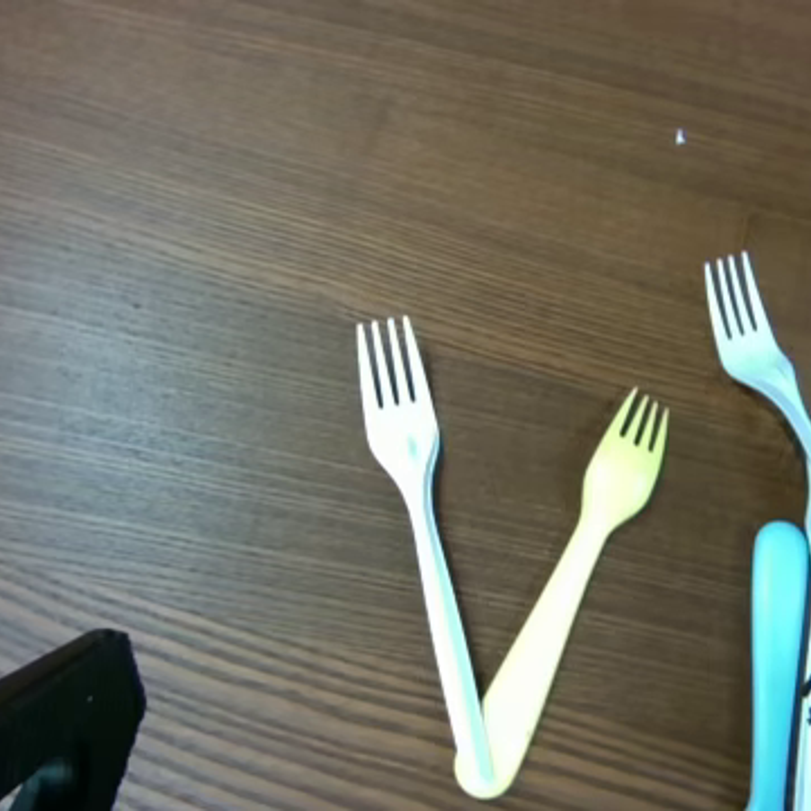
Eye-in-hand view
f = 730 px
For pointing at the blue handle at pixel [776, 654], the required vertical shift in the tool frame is down.
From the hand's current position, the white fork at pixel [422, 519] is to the left.
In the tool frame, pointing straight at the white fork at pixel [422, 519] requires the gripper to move down.
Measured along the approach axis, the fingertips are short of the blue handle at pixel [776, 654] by 13 cm.
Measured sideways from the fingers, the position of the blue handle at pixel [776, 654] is 11 cm to the right.
